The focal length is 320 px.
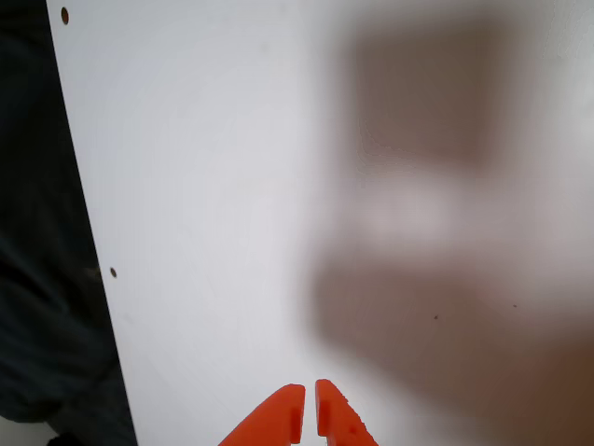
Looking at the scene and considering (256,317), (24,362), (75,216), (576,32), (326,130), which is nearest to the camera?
(576,32)

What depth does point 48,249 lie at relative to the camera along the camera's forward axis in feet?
1.031

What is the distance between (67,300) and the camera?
0.347 metres

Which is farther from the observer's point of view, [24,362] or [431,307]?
[24,362]

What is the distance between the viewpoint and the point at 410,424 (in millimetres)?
115

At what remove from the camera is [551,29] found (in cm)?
6.7

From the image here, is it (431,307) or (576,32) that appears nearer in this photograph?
(576,32)

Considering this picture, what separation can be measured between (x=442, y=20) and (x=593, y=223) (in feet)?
0.190

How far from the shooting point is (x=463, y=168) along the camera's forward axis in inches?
3.29

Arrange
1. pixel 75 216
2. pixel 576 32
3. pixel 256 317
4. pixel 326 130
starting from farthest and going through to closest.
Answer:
pixel 75 216, pixel 256 317, pixel 326 130, pixel 576 32

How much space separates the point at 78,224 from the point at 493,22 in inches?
13.34

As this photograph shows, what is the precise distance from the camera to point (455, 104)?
0.263ft

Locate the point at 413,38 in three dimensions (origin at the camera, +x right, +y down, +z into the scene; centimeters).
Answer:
(2.8, -4.5, 8.0)

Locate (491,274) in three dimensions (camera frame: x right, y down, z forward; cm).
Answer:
(5.2, 1.4, 8.8)

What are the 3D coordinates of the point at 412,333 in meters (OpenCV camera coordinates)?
(0.037, 0.036, 0.105)

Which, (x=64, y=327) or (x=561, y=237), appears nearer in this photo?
(x=561, y=237)

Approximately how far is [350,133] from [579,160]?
5.4 cm

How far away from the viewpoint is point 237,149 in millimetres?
120

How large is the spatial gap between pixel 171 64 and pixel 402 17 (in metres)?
0.088

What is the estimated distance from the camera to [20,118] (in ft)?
0.833

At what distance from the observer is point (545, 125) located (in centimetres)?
7.3

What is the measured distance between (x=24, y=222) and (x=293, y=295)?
0.304 m
